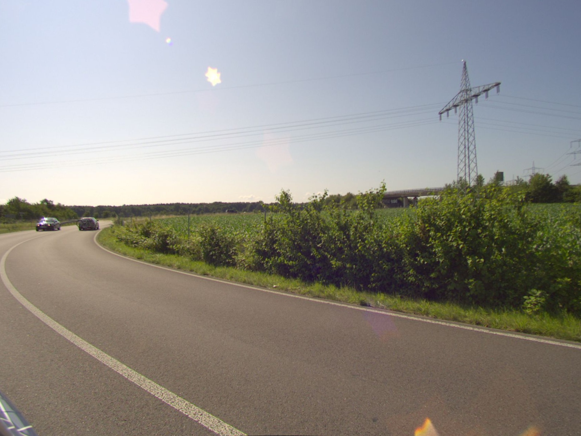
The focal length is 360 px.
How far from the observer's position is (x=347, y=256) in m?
8.48

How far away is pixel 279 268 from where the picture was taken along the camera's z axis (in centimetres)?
1041

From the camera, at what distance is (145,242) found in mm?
18133

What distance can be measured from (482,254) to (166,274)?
8.54 metres

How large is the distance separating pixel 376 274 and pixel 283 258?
9.21 feet

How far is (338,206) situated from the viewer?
29.9 feet

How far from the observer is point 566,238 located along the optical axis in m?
6.39

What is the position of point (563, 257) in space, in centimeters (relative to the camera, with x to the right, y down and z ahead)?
(462, 64, 625)

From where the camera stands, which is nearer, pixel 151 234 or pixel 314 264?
pixel 314 264

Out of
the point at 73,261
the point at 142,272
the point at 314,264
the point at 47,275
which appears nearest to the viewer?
the point at 314,264

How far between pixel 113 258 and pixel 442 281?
533 inches

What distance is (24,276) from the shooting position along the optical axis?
33.2 feet

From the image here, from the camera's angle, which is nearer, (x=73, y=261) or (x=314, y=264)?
(x=314, y=264)

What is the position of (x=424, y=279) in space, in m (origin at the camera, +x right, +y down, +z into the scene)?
(2.72, 1.20, 7.43)

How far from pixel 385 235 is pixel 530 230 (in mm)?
2698

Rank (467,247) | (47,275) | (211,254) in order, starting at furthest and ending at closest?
1. (211,254)
2. (47,275)
3. (467,247)

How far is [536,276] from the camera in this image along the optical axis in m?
6.45

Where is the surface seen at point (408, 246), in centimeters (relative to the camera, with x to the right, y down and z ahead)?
(262, 61, 813)

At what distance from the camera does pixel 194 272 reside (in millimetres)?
11441

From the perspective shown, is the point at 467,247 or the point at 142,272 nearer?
the point at 467,247

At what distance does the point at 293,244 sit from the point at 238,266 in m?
2.90

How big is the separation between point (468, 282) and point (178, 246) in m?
11.9

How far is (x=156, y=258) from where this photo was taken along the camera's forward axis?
47.5 feet
